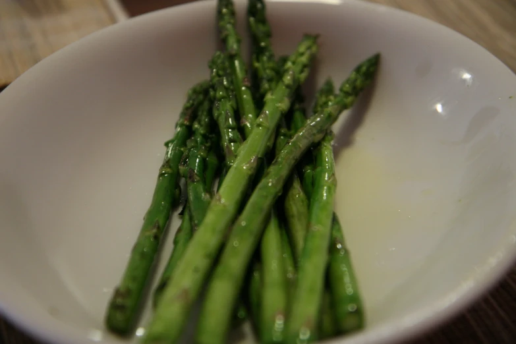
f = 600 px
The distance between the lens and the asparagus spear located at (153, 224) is 0.27 metres.
